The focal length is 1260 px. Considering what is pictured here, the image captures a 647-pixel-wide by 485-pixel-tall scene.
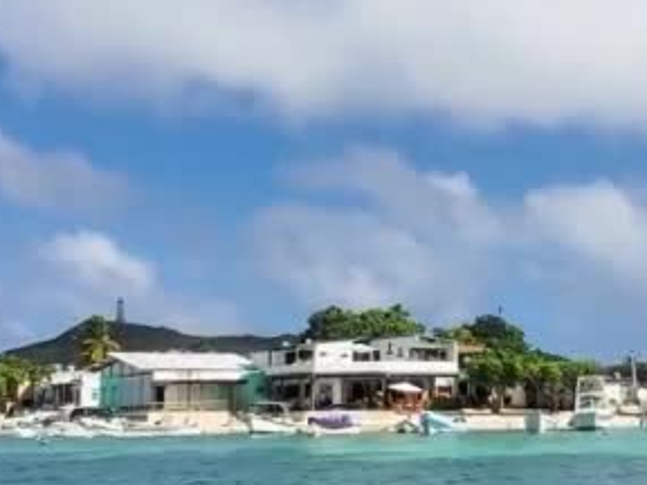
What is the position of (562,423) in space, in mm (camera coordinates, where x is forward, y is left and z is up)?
(78827, -15156, -11493)

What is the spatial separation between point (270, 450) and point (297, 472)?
56.8 feet

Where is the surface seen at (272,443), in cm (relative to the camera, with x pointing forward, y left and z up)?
(6867, 271, -1093)

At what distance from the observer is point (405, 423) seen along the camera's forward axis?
79.6 metres

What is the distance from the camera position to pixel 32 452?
6475 centimetres

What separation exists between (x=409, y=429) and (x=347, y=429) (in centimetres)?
392

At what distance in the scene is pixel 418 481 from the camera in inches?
1513

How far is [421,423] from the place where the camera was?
75.5 metres

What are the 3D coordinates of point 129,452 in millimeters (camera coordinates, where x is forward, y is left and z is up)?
(61281, 9288, -10106)

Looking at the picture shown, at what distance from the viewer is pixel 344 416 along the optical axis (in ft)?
260

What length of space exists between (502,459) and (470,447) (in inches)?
393

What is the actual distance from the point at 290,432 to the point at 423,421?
8.70m

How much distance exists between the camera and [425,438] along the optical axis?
2731 inches

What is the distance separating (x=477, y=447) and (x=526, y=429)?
2070 centimetres

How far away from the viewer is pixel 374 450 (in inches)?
2311

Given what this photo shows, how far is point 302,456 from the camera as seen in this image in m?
54.0

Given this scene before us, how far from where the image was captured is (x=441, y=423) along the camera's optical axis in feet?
247
